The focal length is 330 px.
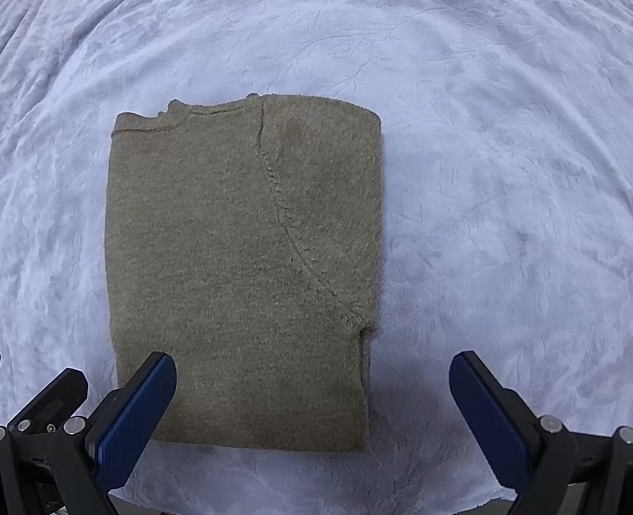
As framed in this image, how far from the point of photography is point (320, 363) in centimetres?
20.0

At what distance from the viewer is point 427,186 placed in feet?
0.785

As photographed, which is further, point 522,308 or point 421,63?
point 421,63

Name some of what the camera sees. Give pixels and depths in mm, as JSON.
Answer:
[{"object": "brown knitted sweater", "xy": [241, 272], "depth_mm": 212}, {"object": "lilac plush blanket", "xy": [532, 165], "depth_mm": 229}]

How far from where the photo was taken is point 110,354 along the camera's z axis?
0.836 feet

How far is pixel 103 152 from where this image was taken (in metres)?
0.301

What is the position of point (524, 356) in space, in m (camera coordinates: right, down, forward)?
(0.154, 0.072, 0.200)

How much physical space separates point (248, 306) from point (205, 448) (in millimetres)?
133

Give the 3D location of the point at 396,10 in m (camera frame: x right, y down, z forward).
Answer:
(0.086, -0.262, 0.268)

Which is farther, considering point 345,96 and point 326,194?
point 345,96

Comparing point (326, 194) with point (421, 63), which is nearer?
point (326, 194)

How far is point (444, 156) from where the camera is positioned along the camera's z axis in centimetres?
24.3

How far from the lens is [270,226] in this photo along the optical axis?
21.5 cm

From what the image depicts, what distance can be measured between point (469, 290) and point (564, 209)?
119mm

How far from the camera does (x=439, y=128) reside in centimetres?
24.8

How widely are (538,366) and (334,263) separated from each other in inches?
6.87

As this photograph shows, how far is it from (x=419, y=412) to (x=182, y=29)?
46.0cm

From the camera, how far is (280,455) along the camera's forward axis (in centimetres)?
21.4
